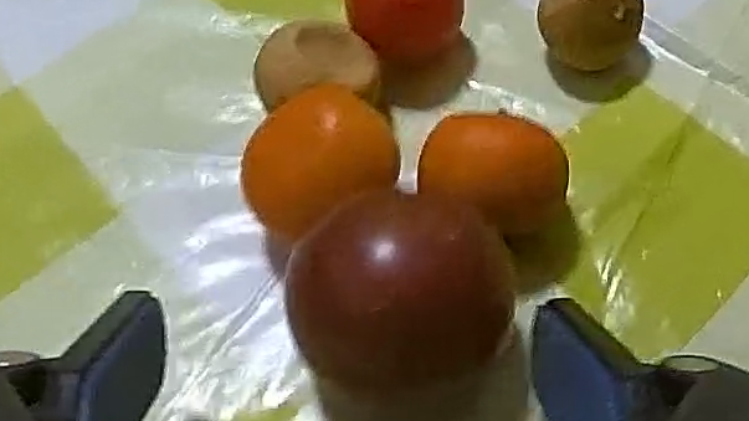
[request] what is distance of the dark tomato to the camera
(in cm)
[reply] 15
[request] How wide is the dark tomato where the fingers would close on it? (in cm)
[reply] 4
